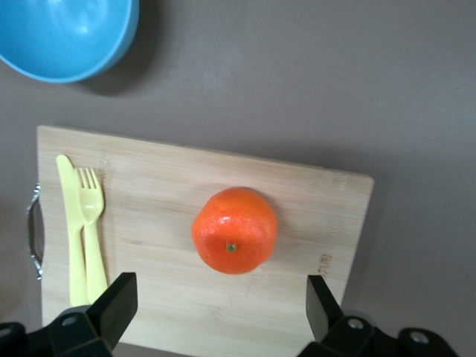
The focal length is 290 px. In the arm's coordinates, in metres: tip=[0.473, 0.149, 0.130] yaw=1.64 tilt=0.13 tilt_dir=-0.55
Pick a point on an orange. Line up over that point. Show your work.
Orange: at (234, 231)
Spot straight below the gripper: (234, 240)
Gap right in the image ≈ 0.000 m
Gap up in the image ≈ 0.007 m
Image right, in the arm's axes = (cos(yaw), sin(yaw)) = (cos(1.64), sin(1.64)) = (-0.069, 0.998)
Image up, in the arm's axes = (-sin(yaw), cos(yaw)) = (-0.998, -0.069)
Move = gap right × image right + gap up × image up = 0.000 × (-0.069, 0.998) + 0.007 × (-0.998, -0.069) = (-0.007, 0.000) m
Goal = tip + move = (0.473, 0.149) + (-0.007, 0.000) = (0.466, 0.149) m
Distance to move = √((-0.007)² + 0.000²) = 0.007 m
Lined up before the move (within 0.02 m)? 0.007 < 0.02, so yes
